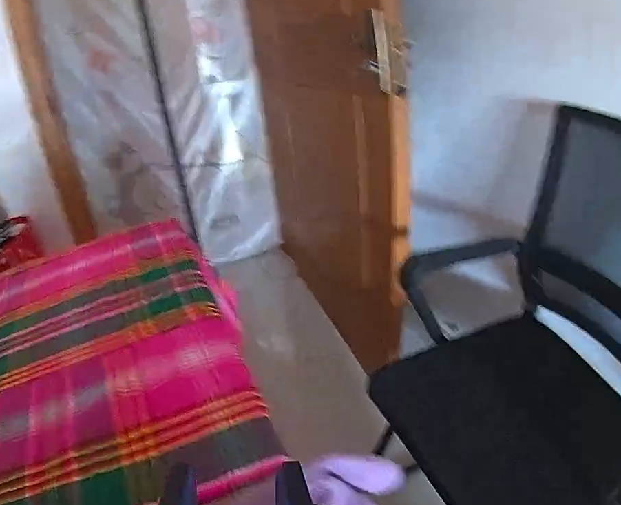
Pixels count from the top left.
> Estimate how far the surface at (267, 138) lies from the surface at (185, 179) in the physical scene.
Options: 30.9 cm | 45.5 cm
45.5 cm
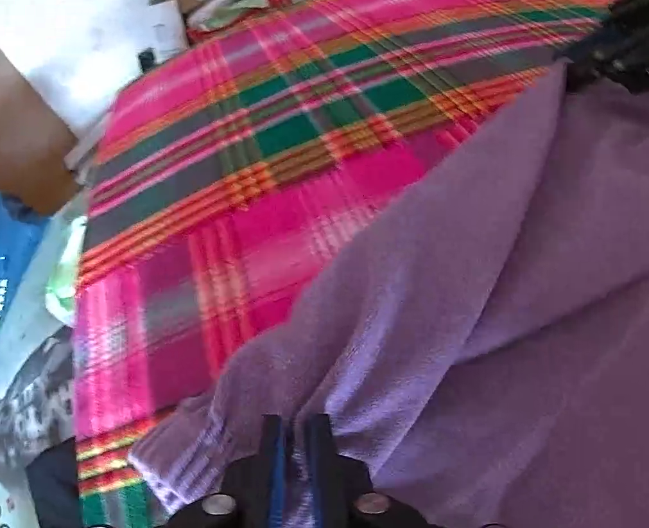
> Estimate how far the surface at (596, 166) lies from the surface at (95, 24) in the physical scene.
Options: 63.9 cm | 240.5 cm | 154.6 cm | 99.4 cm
154.6 cm
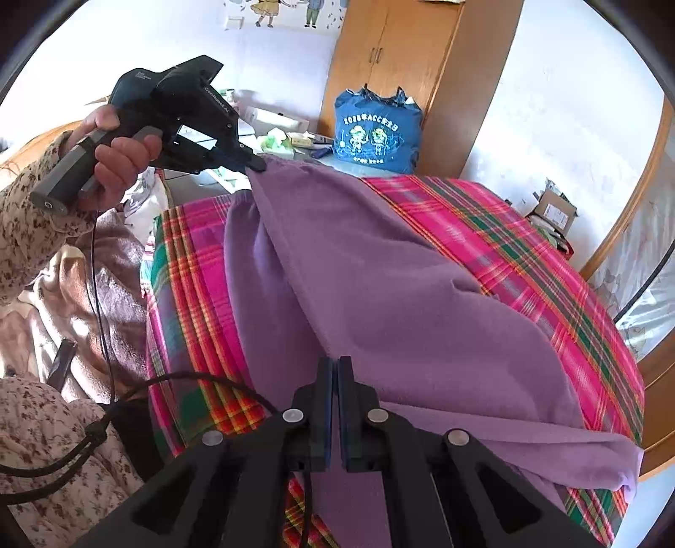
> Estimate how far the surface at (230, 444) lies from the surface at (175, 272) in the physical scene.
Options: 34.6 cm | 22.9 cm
22.9 cm
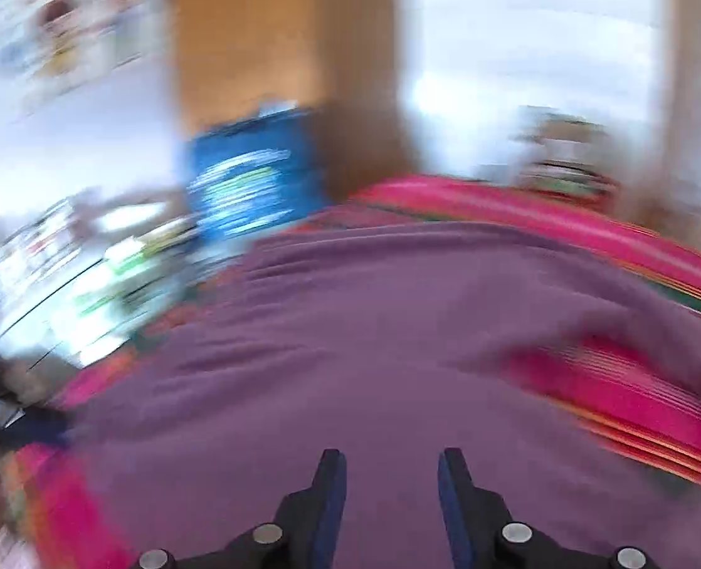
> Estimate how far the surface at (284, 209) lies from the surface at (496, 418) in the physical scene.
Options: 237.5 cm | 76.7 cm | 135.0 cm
76.7 cm
